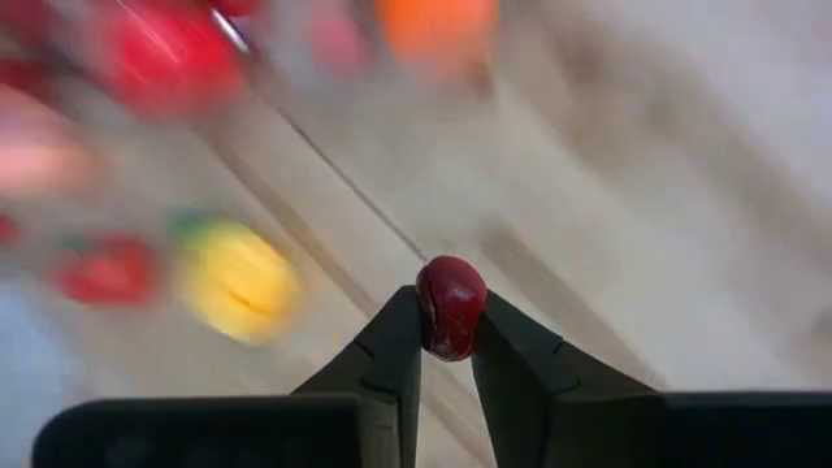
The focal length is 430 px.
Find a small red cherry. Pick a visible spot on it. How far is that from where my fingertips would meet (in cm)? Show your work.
Where the fingertips would meet: pixel (456, 304), depth ~ 10.9 cm
Small red cherry: pixel (451, 290), depth ~ 9.2 cm
Forward = object depth - fingertip depth = 9.2 - 10.9 = -1.7 cm
Right of the fingertips ~ -0.3 cm
Down from the fingertips ~ -0.6 cm
Total distance = sqrt(forward**2 + right**2 + down**2) = sqrt((-1.7)**2 + (-0.3)**2 + (-0.6)**2) = 1.8 cm
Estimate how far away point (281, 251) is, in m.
0.239
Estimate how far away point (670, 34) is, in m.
0.188
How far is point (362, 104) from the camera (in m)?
0.221
